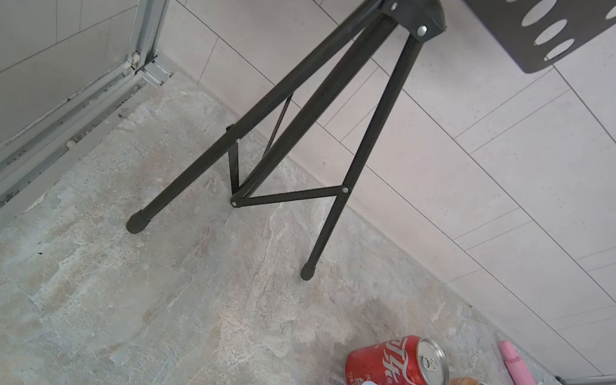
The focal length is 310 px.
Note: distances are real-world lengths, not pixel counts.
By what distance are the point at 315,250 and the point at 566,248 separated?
480mm

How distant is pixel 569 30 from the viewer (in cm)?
28.6

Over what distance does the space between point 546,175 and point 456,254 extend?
198 millimetres

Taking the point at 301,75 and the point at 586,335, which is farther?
the point at 586,335

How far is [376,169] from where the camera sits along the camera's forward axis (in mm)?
571

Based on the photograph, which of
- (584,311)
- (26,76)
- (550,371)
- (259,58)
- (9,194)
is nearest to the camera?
(9,194)

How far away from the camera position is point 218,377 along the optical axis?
300mm

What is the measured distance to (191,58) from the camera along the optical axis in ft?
1.647

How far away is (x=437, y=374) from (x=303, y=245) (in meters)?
0.225

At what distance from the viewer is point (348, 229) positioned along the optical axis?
1.832ft

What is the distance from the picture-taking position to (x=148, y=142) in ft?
1.278

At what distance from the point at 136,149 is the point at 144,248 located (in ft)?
0.416

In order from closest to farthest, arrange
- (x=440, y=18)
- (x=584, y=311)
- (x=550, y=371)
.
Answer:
(x=440, y=18), (x=584, y=311), (x=550, y=371)

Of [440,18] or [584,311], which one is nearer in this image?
[440,18]

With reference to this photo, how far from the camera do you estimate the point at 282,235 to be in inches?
17.86

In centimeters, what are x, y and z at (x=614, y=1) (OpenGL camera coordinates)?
(22.5, 13.1, -27.5)

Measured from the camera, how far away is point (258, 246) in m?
0.417

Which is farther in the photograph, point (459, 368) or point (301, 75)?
point (459, 368)

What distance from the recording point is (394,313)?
523 mm

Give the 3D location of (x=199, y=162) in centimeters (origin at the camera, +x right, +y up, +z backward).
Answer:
(-10.3, 2.5, -28.5)

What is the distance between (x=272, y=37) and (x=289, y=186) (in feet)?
0.681

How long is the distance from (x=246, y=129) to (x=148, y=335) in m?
0.207

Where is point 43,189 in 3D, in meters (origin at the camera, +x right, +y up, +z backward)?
(-0.267, 0.003, -0.286)
